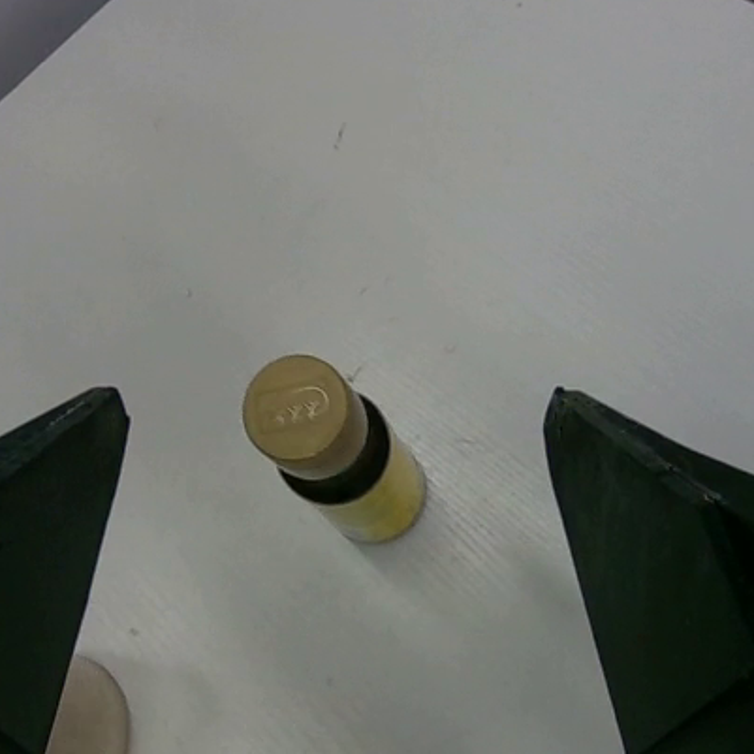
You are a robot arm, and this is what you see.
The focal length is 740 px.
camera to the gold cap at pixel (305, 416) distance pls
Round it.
Approx. 18 cm.

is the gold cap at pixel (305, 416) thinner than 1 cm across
No.

